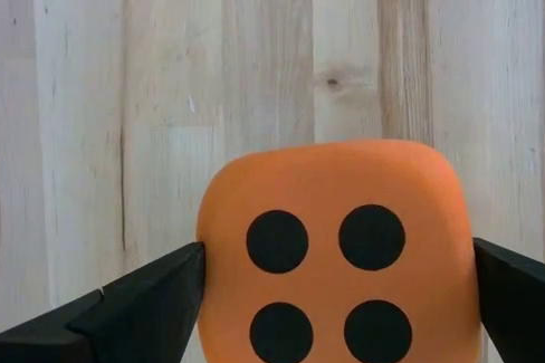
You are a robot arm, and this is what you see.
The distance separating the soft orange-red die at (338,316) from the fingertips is 2.1 cm.
